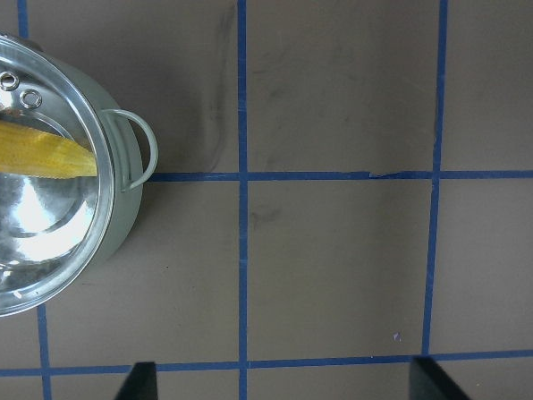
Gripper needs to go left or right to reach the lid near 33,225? Left, no doubt.
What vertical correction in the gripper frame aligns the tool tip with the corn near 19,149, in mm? You'd move 98 millimeters up.
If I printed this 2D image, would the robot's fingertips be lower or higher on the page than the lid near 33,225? In the 2D image, the robot's fingertips appear lower than the lid near 33,225.
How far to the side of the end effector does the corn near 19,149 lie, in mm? Maybe 225 millimeters to the left.
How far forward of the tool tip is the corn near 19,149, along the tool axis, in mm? The corn near 19,149: 233 millimeters.
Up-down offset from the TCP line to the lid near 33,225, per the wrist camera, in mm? Shift 23 millimeters up to line up.
